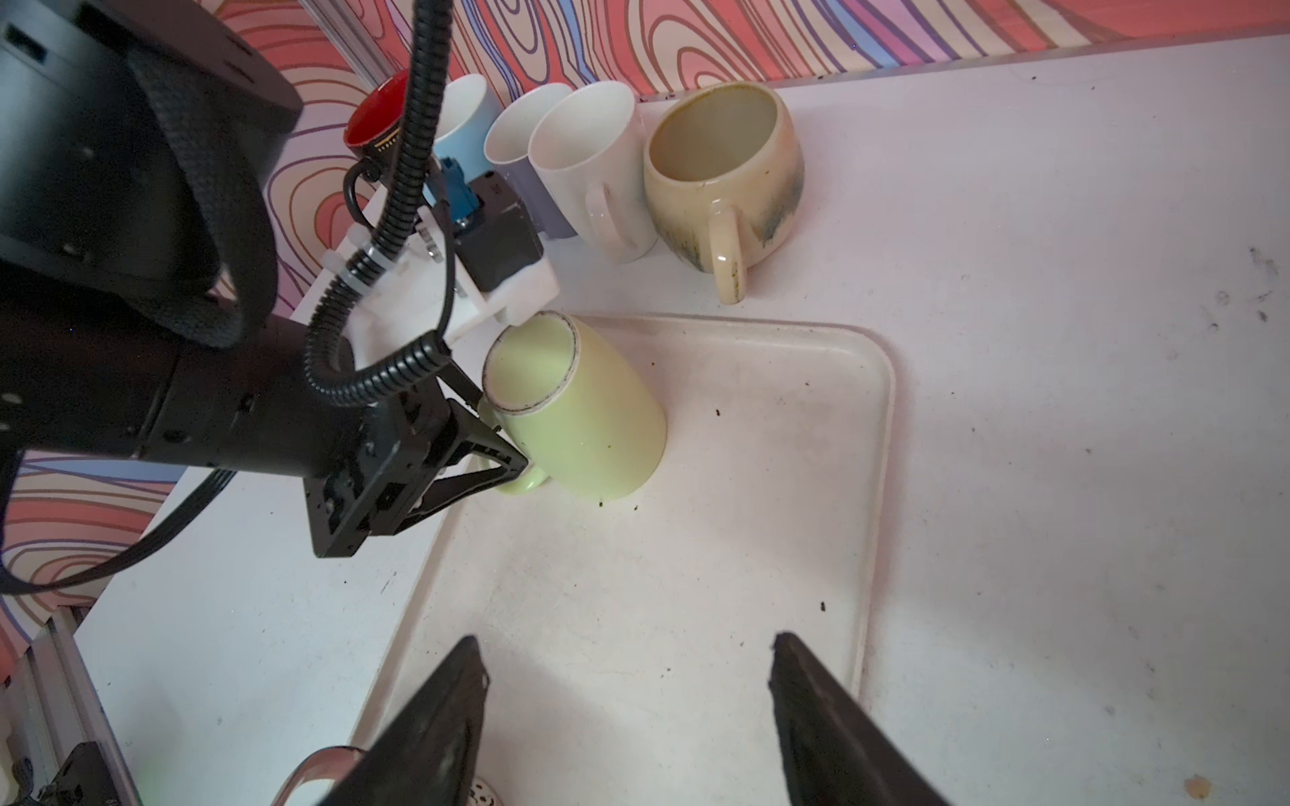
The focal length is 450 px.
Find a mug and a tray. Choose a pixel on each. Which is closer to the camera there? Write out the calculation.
Mug: pixel (727, 119), depth ~ 29.8 cm
Tray: pixel (625, 606), depth ~ 26.2 cm
Depths: 26.2 < 29.8
Answer: tray
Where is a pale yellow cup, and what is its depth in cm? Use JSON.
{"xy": [575, 407], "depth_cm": 22.3}
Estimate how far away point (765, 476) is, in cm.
26.2
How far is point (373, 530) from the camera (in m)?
0.192
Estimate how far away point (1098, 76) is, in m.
0.288
